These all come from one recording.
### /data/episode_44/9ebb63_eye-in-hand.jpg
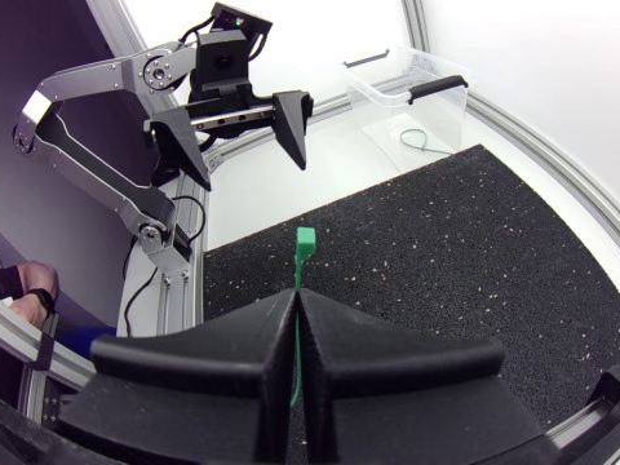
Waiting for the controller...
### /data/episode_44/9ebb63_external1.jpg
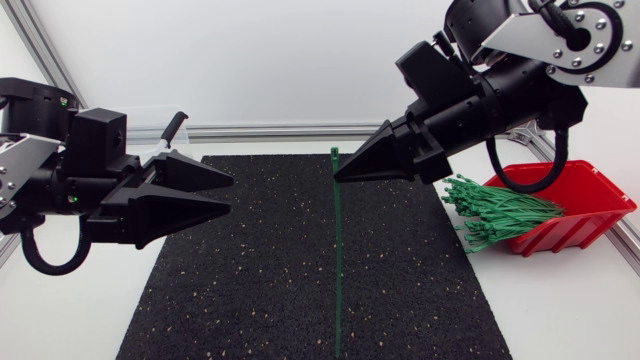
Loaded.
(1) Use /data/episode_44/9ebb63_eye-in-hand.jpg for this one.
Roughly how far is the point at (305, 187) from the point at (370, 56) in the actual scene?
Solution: roughly 13.7 inches
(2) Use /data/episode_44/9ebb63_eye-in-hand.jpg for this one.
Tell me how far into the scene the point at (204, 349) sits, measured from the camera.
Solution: roughly 1.7 inches
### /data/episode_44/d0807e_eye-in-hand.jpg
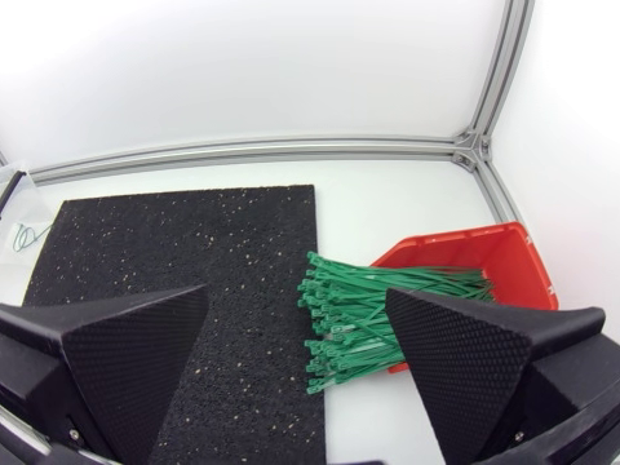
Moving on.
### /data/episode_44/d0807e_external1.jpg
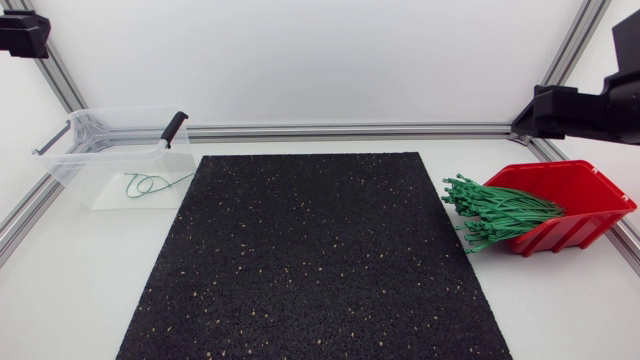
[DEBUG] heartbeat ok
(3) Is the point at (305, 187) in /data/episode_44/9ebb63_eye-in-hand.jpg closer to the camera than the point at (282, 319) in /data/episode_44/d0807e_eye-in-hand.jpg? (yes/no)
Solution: no
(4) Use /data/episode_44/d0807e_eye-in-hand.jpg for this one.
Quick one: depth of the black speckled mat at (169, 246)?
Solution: roughly 17.9 inches
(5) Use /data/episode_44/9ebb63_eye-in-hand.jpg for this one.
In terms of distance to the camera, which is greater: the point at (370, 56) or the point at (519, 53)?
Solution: the point at (370, 56)
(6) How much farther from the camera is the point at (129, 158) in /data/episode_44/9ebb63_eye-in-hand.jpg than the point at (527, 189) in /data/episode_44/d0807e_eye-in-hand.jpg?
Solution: 65.4 inches
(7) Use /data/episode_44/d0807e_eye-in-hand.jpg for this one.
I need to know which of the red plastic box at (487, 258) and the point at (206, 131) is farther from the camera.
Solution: the point at (206, 131)
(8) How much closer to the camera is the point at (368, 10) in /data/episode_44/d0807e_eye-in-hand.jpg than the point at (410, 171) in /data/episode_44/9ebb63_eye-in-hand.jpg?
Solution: 5.7 inches
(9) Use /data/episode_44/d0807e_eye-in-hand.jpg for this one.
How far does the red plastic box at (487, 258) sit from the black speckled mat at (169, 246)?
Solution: roughly 20.2 inches
